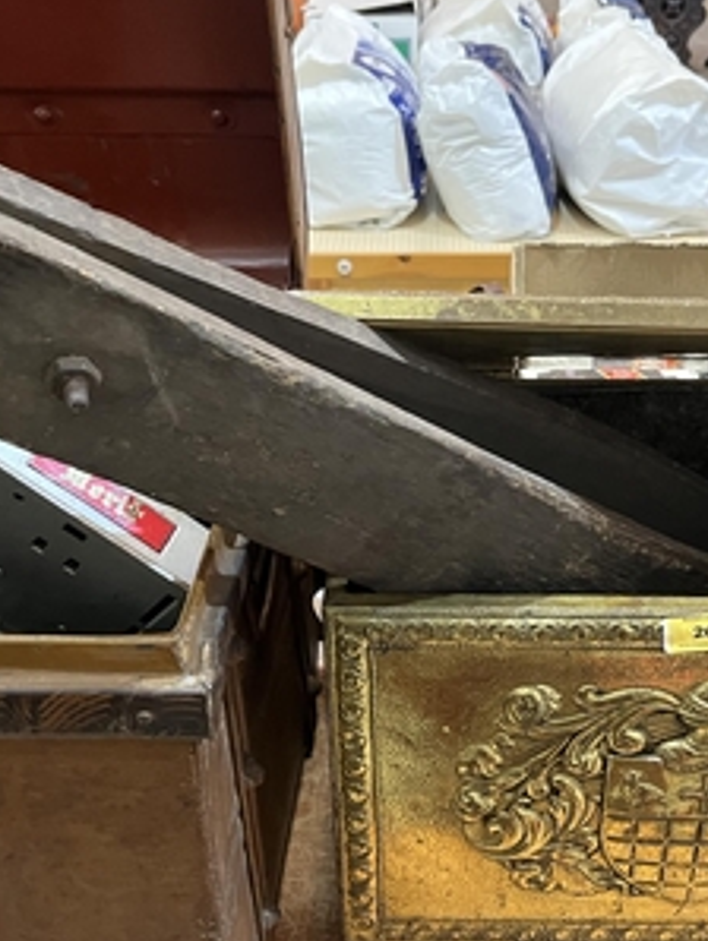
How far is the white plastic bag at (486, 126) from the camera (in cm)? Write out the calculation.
Endpoints: (453, 36), (505, 242)
True span ≈ 41.2 cm
Span in the image = √((505 - 453)² + (242 - 36)²) = 212 px
Focal length ≈ 1200 px
Depth = focal length × true span / span in the image = 1200 × 41.2 / 212 = 233.2 cm
